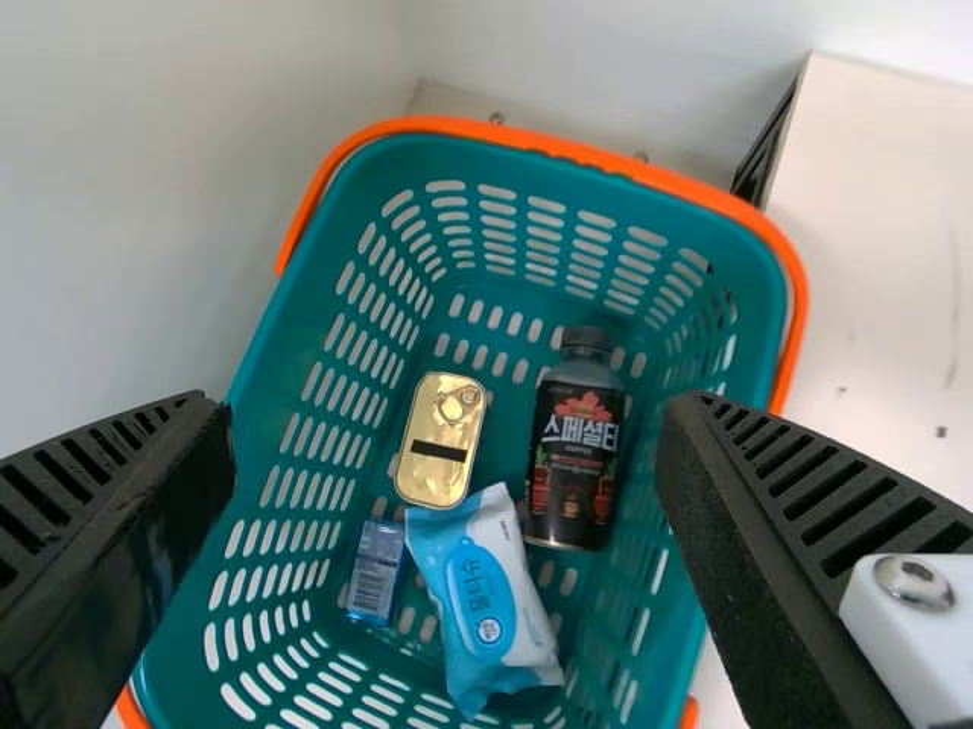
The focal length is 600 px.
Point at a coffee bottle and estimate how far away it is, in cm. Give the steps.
Location: (578, 456)
Edges: (567, 548), (587, 327)
Apparent size = sqrt((587 - 567)**2 + (548 - 327)**2) = 222 px
True size ~ 16.1 cm
Distance from the camera = focal length * true size / apparent size = 600 * 16.1 / 222 = 43.5 cm
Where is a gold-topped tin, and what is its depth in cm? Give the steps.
Location: (441, 441)
Edges: (425, 505), (455, 373)
Apparent size = sqrt((455 - 425)**2 + (505 - 373)**2) = 135 px
True size ~ 10.1 cm
Distance from the camera = focal length * true size / apparent size = 600 * 10.1 / 135 = 44.9 cm
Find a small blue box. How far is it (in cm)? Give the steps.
Location: (374, 571)
Edges: (365, 621), (388, 523)
Apparent size = sqrt((388 - 365)**2 + (621 - 523)**2) = 101 px
True size ~ 7.4 cm
Distance from the camera = focal length * true size / apparent size = 600 * 7.4 / 101 = 44.0 cm
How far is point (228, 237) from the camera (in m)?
0.40
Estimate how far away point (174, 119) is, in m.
0.32
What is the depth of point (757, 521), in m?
0.08
